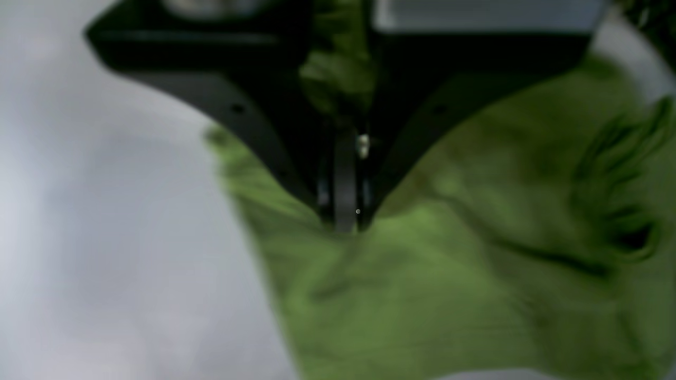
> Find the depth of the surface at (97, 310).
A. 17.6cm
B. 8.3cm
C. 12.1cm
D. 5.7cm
C. 12.1cm
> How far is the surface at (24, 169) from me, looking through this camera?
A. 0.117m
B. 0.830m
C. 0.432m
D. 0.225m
A. 0.117m
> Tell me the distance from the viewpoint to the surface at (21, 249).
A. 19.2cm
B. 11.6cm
B. 11.6cm
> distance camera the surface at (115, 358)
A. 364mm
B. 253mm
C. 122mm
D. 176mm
C. 122mm
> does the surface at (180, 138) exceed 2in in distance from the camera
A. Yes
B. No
A. Yes
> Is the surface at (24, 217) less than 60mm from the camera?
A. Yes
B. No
B. No
